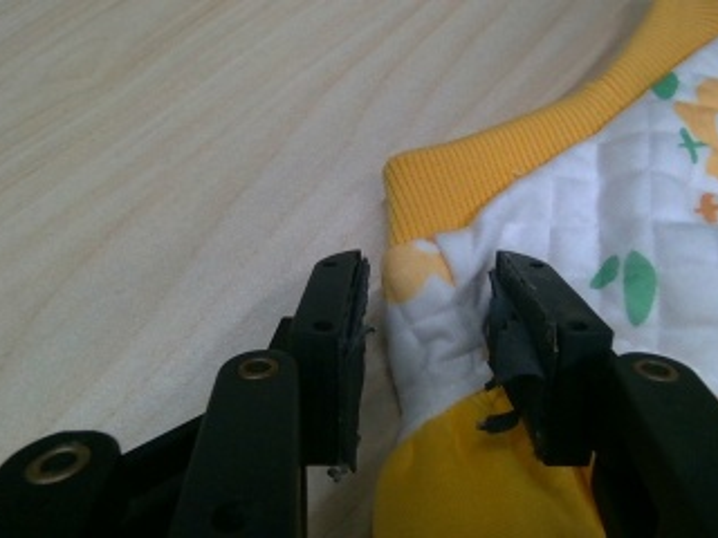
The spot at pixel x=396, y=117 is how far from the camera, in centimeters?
13.6 centimetres.

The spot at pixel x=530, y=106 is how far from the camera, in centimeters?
13.6 centimetres.

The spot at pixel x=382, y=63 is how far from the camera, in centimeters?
14.2 centimetres.

